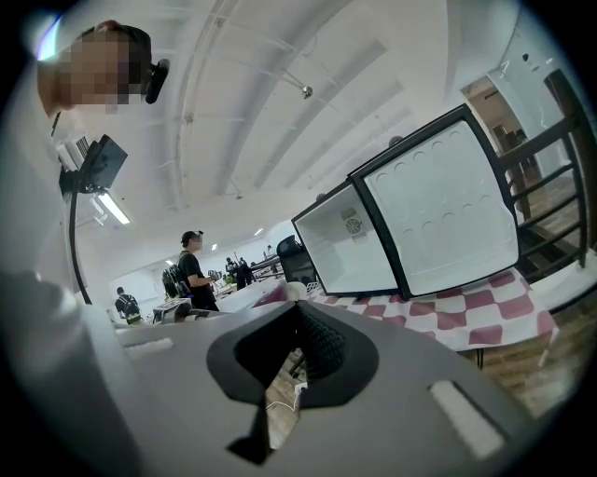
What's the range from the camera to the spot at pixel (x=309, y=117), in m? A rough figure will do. About 2.92 m.
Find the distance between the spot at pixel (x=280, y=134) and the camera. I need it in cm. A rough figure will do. About 317 cm.
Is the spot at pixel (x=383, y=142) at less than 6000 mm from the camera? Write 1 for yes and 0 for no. 1
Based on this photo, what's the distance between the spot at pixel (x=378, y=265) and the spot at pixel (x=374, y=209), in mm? About 442 mm.
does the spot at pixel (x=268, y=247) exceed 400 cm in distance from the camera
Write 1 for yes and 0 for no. 1
